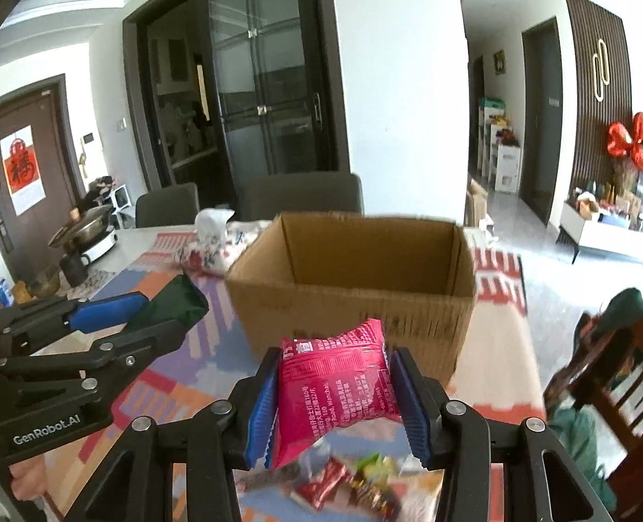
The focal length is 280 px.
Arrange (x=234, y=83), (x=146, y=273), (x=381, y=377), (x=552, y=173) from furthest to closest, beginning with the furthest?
(x=552, y=173)
(x=234, y=83)
(x=146, y=273)
(x=381, y=377)

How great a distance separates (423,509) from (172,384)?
1.116ft

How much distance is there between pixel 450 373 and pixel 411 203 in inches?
49.68

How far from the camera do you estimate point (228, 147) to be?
161.3 centimetres

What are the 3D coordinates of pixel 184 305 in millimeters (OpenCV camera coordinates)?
(-72, 22, 135)

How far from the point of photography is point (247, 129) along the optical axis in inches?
59.75

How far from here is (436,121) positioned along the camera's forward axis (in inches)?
44.33

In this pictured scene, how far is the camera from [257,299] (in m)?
0.26

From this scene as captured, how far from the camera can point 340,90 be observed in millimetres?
1167

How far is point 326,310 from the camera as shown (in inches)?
9.28

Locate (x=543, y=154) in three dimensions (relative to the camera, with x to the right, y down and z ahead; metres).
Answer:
(2.257, -1.154, 2.084)

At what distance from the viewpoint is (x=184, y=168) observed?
2.15 meters

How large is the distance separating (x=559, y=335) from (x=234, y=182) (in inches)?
84.03

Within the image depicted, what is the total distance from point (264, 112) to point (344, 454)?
5.353ft

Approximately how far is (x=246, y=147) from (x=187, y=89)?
1.62m

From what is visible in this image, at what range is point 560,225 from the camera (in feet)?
5.55

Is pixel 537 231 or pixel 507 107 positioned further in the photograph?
pixel 507 107

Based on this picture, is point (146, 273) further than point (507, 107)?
No

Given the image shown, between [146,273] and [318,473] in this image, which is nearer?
[318,473]

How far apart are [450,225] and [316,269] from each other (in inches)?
7.55

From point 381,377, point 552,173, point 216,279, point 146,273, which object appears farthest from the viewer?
point 552,173

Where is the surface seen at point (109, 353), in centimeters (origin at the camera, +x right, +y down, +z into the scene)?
(-8.8, 3.6, 8.7)

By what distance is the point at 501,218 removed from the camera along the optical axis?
2.25 m
